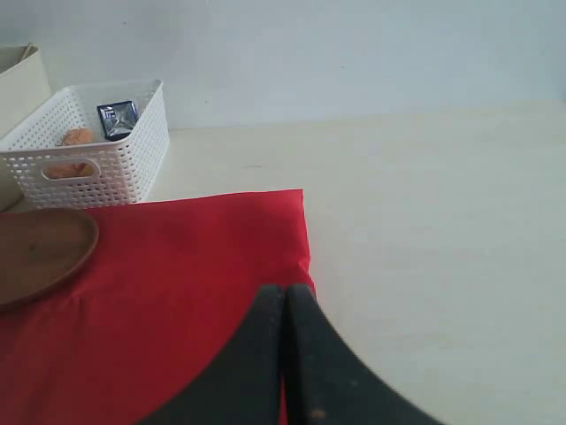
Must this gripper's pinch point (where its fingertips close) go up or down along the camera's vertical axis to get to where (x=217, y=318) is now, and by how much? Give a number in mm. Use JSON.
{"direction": "down", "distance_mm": 64}

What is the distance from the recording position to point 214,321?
0.34 meters

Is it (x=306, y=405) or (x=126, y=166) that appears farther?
(x=126, y=166)

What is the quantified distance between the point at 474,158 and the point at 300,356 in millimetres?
530

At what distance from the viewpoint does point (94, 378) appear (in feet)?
1.01

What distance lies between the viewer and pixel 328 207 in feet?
1.57

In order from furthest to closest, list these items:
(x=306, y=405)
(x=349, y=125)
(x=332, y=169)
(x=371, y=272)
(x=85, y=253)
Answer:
(x=349, y=125) > (x=332, y=169) > (x=85, y=253) > (x=371, y=272) > (x=306, y=405)

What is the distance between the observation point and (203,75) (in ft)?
2.14

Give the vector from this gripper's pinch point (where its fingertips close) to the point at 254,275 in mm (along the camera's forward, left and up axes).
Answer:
(261, 25, -37)

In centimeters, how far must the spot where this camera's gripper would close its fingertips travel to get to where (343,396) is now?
5.3

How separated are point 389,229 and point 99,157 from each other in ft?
1.02

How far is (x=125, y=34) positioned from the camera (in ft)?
2.03

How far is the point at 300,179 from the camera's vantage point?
53.7cm

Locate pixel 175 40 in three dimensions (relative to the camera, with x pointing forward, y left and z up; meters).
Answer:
(0.623, 0.150, 0.219)

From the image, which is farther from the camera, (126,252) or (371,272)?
(126,252)

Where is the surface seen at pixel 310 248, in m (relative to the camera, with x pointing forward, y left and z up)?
(0.423, -0.029, -0.052)

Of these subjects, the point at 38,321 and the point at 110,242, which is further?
the point at 110,242

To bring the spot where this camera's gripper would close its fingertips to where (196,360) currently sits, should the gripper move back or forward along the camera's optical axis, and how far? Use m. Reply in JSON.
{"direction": "forward", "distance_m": 0.193}

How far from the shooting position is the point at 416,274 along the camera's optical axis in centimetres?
38.3

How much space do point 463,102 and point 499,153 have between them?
153 millimetres

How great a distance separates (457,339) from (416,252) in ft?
0.32

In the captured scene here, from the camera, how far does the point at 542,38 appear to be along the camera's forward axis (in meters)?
0.62

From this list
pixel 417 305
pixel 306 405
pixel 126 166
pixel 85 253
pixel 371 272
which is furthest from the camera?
pixel 126 166

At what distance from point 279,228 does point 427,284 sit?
0.469 ft

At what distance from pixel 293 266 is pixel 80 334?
0.581 feet

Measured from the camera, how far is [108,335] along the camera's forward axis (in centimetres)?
34.0

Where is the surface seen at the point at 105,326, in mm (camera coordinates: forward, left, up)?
(347, 139, -104)
